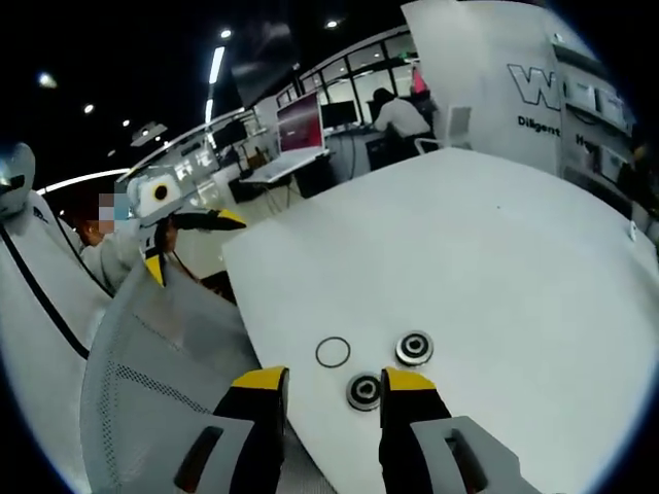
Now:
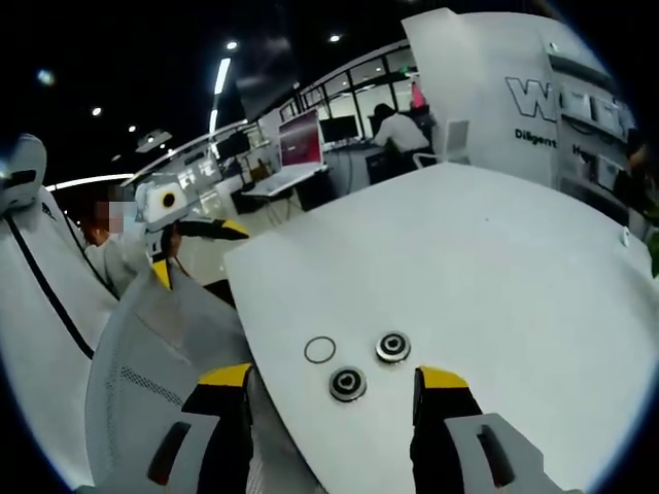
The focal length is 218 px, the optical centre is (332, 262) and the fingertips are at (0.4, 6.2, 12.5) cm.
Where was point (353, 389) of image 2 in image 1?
[374, 398]
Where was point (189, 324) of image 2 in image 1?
[186, 321]
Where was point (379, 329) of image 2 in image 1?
[396, 329]
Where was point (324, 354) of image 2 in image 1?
[338, 357]
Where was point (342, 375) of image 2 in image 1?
[360, 382]
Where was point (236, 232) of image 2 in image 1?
[232, 221]
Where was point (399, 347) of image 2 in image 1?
[421, 349]
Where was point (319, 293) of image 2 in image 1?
[328, 288]
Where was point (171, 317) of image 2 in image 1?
[166, 314]
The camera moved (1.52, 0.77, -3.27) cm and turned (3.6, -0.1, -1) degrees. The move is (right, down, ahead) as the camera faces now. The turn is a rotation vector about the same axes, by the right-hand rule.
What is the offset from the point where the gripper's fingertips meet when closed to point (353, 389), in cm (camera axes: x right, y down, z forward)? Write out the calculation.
In image 1: (374, 398)
Lens distortion: too large to triangulate
Depth ≈ 20.3 cm
Right of the camera ≈ 2.3 cm
Down from the camera ≈ 13.5 cm
Offset = (right, down, depth) − fingertips = (2.3, 13.5, 20.3) − (0.4, 6.2, 12.5) = (1.9, 7.3, 7.8) cm
Is that point where the fingertips would close? no
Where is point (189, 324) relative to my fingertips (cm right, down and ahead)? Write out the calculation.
In image 1: (186, 321)
Lens distortion: too large to triangulate
Depth ≈ 27.2 cm
Right of the camera ≈ -21.7 cm
Down from the camera ≈ 9.5 cm
Offset = (right, down, depth) − fingertips = (-21.7, 9.5, 27.2) − (0.4, 6.2, 12.5) = (-22.1, 3.3, 14.7) cm
Is that point where the fingertips would close? no
